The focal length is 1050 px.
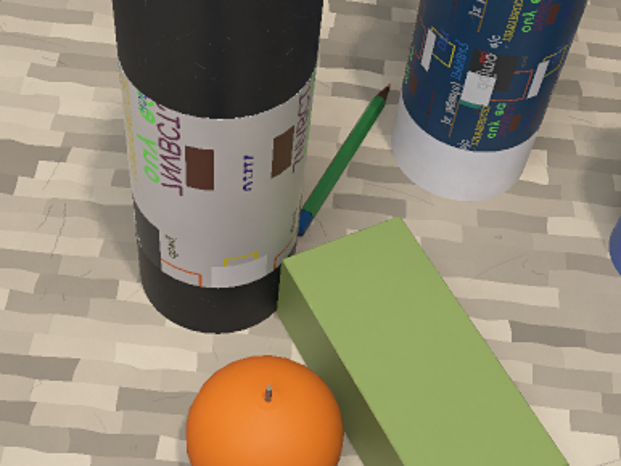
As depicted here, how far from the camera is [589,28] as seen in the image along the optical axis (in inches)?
25.72

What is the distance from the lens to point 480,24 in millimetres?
468

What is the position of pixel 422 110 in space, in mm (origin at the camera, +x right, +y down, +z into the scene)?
(56, -62, 528)

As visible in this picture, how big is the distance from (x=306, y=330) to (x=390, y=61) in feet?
0.694

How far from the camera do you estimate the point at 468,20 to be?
47.0 centimetres

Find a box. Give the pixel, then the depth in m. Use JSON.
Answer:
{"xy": [417, 388], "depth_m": 0.438}

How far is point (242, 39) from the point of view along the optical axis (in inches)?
13.91

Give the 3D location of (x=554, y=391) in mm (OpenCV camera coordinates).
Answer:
(117, 76, 497)

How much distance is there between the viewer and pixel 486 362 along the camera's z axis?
1.471 ft

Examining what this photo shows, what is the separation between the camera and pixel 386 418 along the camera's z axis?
0.428 meters

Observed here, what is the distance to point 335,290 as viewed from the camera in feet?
1.525

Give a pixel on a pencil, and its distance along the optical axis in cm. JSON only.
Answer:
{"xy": [341, 161], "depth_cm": 56.2}

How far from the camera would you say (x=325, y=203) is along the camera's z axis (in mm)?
554
